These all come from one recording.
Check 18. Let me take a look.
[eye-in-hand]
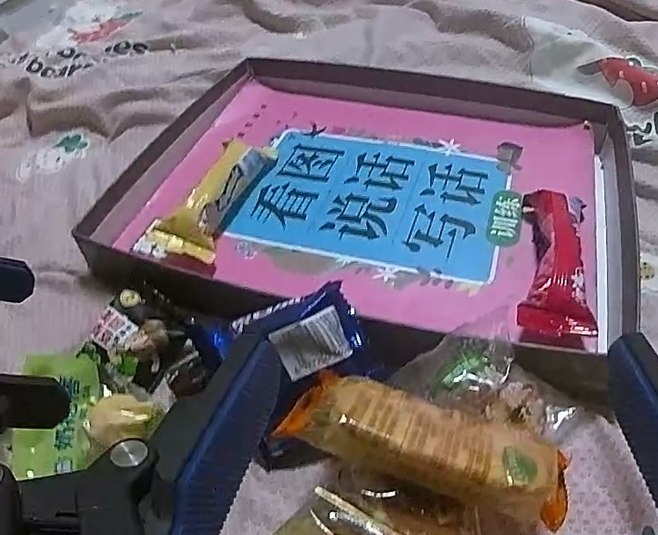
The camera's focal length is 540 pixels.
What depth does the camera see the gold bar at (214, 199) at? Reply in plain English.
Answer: About 309 mm.
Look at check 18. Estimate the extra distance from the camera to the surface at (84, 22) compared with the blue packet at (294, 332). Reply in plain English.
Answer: 370 mm, approximately.
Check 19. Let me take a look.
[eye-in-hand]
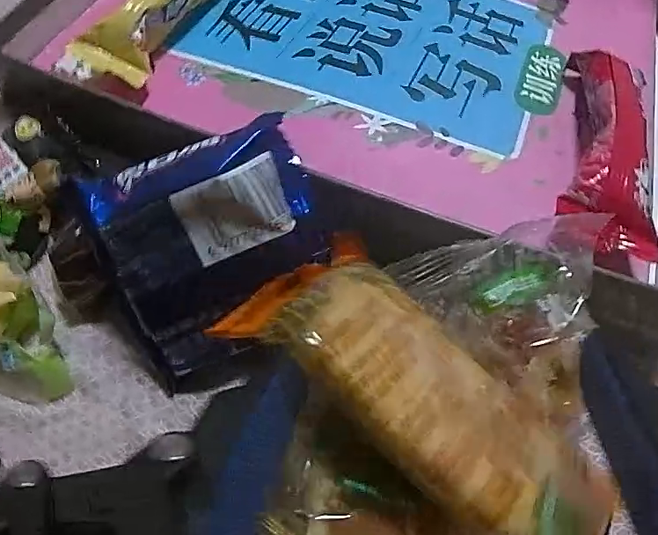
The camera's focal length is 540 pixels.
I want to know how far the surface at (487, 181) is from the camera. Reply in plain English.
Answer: The camera is 188 mm from the surface at (487, 181).
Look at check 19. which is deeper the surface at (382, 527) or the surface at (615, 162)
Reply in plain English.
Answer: The surface at (615, 162) is further away.
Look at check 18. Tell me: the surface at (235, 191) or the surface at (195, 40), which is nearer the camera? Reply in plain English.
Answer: It's the surface at (235, 191).
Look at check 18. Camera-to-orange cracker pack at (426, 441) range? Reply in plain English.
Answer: The camera is 162 mm from the orange cracker pack at (426, 441).
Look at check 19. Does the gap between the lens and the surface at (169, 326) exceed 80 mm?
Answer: Yes.
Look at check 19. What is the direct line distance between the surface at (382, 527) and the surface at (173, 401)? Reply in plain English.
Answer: That's roughly 77 mm.
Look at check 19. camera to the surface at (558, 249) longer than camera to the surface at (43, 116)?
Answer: No.
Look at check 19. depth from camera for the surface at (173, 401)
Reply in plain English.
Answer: Somewhere near 158 mm.
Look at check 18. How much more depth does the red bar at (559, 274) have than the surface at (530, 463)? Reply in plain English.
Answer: Roughly 76 mm farther from the camera.
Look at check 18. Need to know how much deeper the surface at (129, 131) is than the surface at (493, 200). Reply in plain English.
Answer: Looks like 101 mm.
